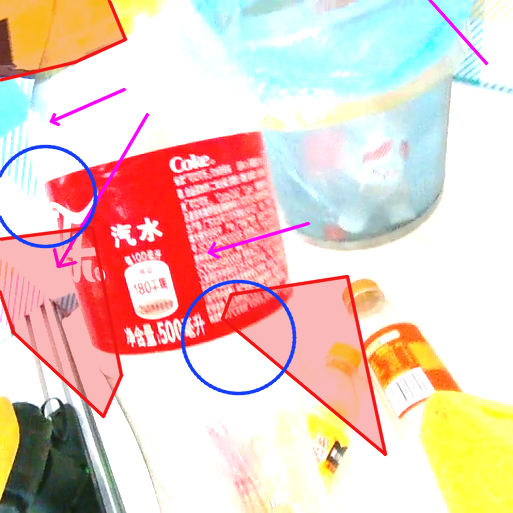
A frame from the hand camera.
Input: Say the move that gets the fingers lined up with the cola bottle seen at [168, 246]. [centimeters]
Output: Left 1.1cm; up 3.5cm.
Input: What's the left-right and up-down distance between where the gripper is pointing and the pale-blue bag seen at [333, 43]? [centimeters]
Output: Right 8.5cm; up 7.9cm.
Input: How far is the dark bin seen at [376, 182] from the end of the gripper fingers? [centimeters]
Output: Roughly 38.6cm.
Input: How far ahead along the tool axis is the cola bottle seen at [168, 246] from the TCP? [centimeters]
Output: Roughly 1.4cm.
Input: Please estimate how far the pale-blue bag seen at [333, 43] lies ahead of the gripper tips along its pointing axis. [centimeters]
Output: Roughly 26.9cm.
